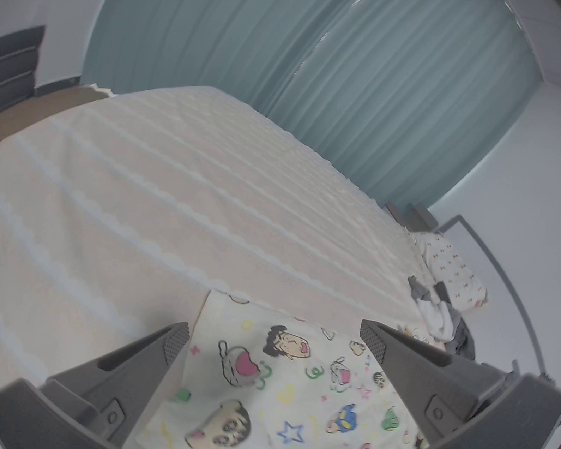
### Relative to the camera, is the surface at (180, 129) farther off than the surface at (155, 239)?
yes

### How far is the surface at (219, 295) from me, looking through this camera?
~17.8 cm

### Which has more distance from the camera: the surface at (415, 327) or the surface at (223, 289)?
the surface at (415, 327)

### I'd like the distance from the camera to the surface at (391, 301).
~40.2 cm

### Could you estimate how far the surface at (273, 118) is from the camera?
~111.9 cm

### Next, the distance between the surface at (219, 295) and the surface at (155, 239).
~9.5 cm

